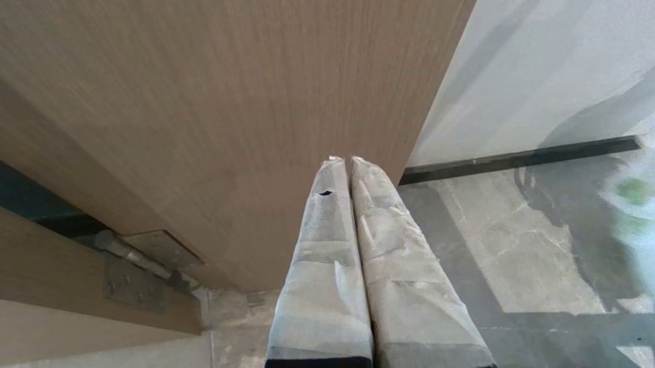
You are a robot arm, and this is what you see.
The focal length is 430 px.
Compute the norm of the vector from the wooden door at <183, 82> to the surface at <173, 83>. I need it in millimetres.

4 mm

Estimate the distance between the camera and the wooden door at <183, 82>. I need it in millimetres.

178 mm

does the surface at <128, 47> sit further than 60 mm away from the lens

Yes

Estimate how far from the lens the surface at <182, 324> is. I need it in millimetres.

569 mm

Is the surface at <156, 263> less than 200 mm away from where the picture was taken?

No

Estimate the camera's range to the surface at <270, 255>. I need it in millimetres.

497 mm

